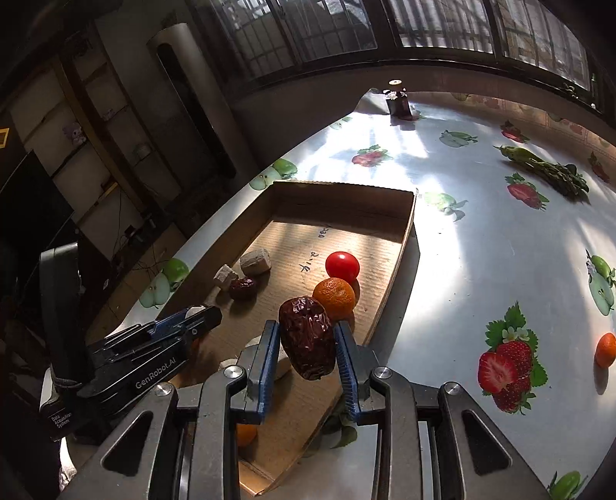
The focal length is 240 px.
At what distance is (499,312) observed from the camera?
152mm

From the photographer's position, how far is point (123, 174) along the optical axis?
52.83 inches

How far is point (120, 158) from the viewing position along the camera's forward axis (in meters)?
1.269

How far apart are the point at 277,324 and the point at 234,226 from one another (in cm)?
21.5

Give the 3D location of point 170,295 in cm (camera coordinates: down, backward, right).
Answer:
(4.2, -29.6, -19.0)

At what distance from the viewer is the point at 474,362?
139 millimetres

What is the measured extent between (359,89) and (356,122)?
2.807 feet

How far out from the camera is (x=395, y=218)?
10.15 inches

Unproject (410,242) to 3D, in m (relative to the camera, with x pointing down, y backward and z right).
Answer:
(-0.024, -0.232, 0.113)

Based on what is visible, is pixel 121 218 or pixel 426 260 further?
pixel 121 218

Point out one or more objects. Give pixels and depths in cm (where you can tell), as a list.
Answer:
- loose orange (605,349)
- wrinkled dark red date (307,337): 11.1 cm
- small dark jar (399,102): 44.5 cm
- fruit-print tablecloth (481,246): 19.7 cm

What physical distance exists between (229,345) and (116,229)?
6.421 feet

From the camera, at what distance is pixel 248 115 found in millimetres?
1633

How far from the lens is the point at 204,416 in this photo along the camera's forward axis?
0.056 metres

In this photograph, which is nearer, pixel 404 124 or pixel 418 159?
pixel 418 159

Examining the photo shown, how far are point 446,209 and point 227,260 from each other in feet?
0.934

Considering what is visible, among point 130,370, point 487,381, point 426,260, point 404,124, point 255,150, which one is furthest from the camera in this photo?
point 255,150

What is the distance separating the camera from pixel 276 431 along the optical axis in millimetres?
154
